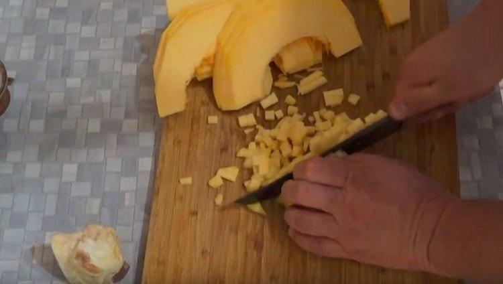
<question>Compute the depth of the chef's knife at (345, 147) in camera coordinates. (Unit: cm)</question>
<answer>110.7 centimeters.</answer>
